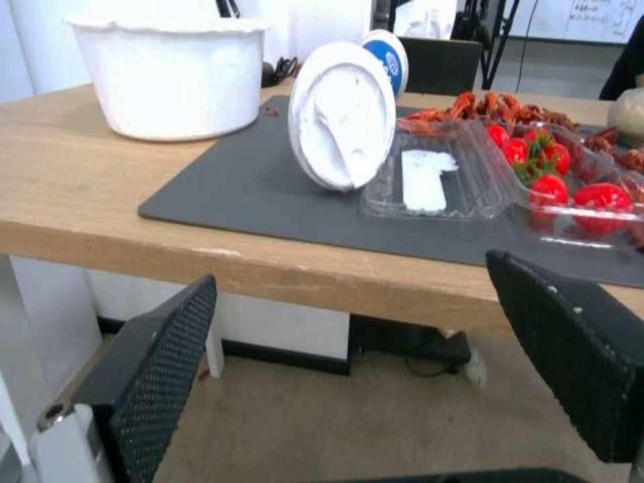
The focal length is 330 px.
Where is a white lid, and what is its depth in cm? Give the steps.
Pixel: (343, 102)
Opposite edges: (288, 116), (395, 116)
Apparent size = 395 − 288 = 107 px
Actual size ≈ 8.4 cm
Depth = focal length × actual size / apparent size = 330 × 8.4 / 107 = 25.9 cm
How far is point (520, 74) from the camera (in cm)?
251.2
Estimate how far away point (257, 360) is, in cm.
113.7
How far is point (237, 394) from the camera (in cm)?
103.6
